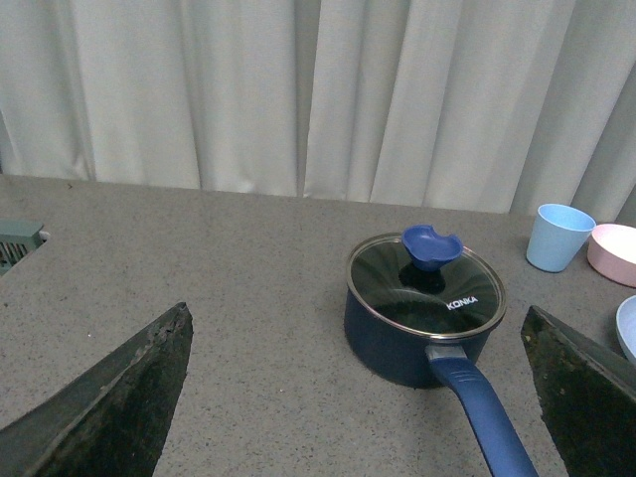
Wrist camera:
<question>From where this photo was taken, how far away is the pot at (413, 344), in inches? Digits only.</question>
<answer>14.4</answer>
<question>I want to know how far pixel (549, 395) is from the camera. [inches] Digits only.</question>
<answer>3.5</answer>
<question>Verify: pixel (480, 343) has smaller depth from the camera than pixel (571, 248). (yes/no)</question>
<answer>yes</answer>
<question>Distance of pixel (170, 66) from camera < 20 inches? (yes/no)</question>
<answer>no</answer>
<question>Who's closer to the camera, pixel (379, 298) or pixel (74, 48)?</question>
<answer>pixel (379, 298)</answer>
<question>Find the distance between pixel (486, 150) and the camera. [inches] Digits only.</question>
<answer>26.5</answer>
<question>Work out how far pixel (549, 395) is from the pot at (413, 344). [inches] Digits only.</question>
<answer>11.3</answer>
